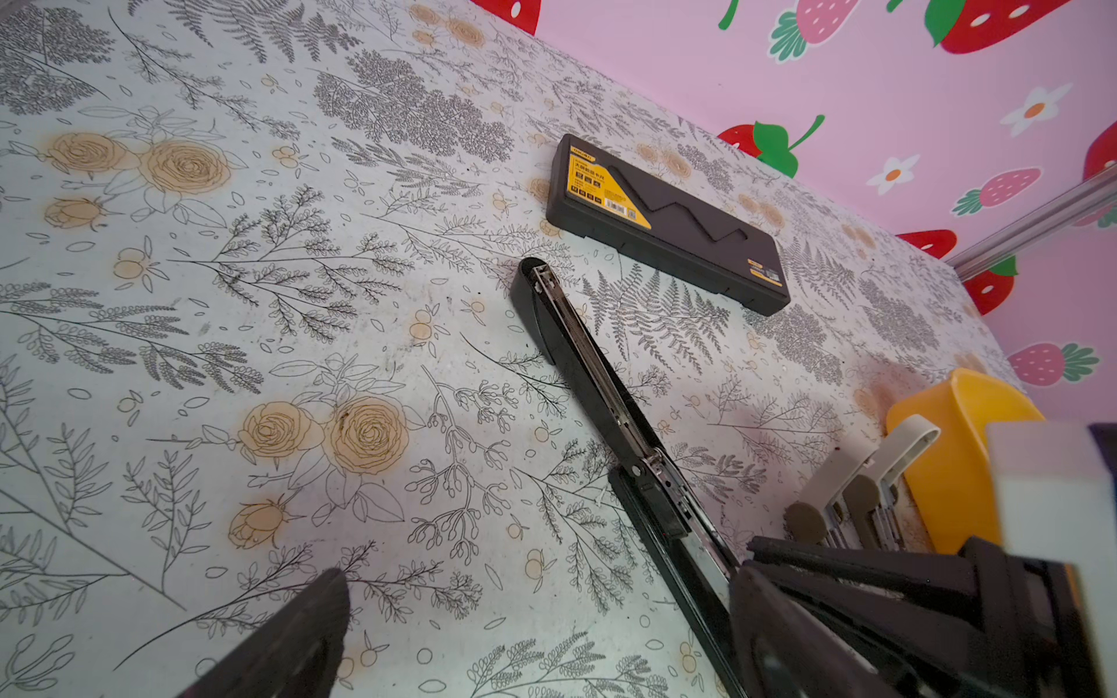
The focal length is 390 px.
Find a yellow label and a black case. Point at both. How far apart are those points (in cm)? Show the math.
Yellow label: pixel (591, 182), depth ~ 32.8 cm
Black case: pixel (704, 245), depth ~ 35.7 cm
Gap in the image plane ~ 11.5 cm
Depth gap = 35.7 - 32.8 = 2.9 cm
Distance = sqrt(gap in the image plane**2 + depth gap**2) = sqrt(11.5**2 + 2.9**2) = 11.9 cm
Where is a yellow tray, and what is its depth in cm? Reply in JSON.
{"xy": [948, 478], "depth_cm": 32.4}
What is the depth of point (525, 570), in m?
0.203
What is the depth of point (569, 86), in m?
0.436
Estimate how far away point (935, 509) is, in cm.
33.2
